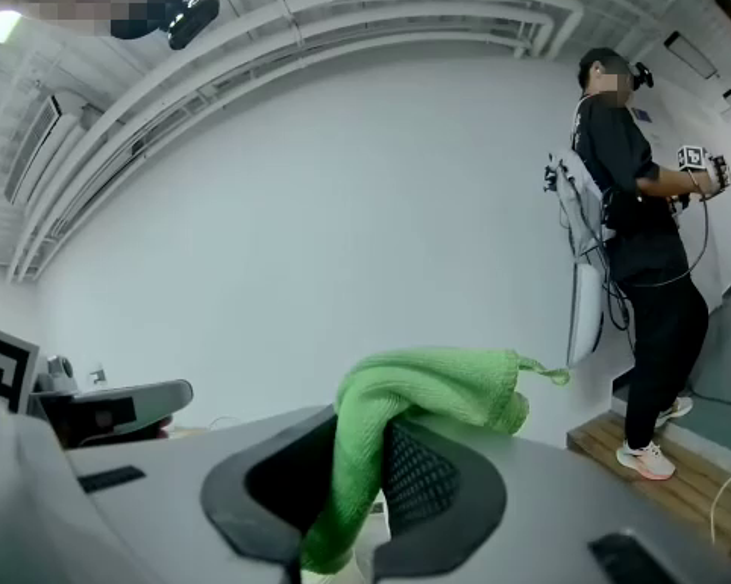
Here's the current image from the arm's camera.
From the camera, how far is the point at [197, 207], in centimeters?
About 115.5 centimeters.
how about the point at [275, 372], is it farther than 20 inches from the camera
Yes.
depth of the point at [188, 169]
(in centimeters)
About 118.6 centimeters.
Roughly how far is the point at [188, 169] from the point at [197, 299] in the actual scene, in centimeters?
About 89.2 centimeters.
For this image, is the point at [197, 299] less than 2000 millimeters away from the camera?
Yes.
